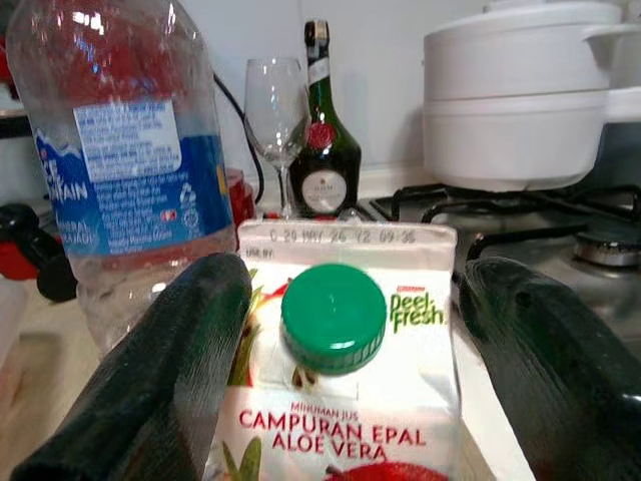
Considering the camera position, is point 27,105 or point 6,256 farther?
point 6,256

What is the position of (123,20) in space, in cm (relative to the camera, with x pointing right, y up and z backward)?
(-5.8, 6.3, -11.9)

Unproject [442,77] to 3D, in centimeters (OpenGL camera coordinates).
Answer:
(13.0, 16.7, -42.8)

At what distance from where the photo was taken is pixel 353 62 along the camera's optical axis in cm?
56.6

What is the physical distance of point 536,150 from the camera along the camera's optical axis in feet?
1.267

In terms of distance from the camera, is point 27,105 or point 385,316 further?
point 27,105

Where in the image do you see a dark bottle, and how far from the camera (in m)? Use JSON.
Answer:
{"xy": [324, 150], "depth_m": 0.484}

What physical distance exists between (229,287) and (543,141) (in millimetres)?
388

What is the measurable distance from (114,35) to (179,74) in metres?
0.020

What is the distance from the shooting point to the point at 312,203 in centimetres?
49.4

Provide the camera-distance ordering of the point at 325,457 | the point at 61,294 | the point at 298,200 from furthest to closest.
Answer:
the point at 298,200 → the point at 61,294 → the point at 325,457

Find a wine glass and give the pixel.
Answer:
(275,109)

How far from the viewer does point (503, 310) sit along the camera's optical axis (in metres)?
0.083

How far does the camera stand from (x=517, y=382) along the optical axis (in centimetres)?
7.9

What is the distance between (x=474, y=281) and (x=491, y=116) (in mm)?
348

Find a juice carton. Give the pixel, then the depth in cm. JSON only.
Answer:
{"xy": [340, 402], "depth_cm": 9.4}

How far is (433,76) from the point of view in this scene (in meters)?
0.443

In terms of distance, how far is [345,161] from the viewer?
0.495 meters

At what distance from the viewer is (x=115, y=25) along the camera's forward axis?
0.118 metres
